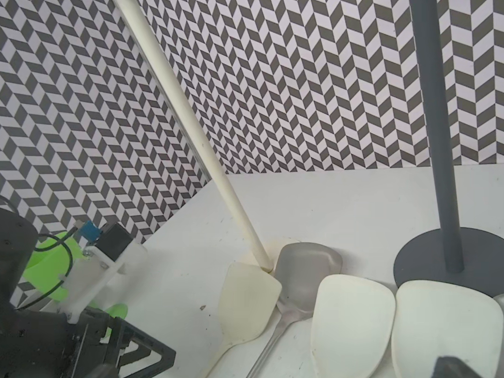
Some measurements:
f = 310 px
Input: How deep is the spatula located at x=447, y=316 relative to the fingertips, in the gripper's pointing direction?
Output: roughly 149 millimetres
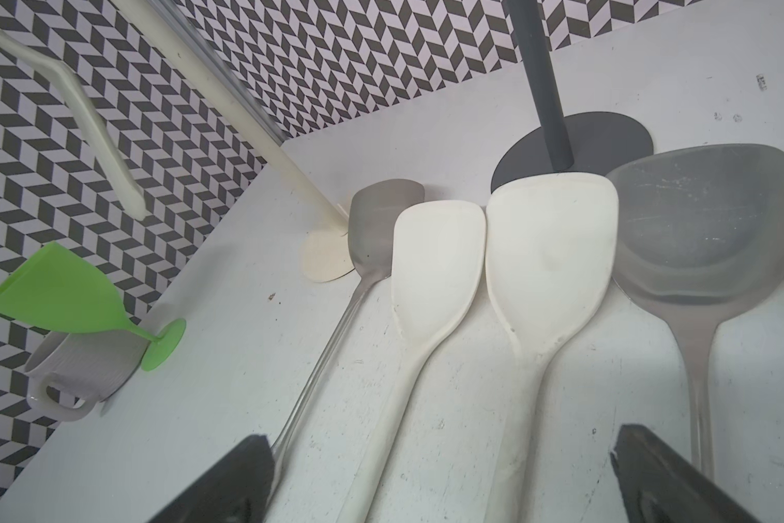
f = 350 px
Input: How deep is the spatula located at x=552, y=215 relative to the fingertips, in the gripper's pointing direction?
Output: roughly 156 millimetres
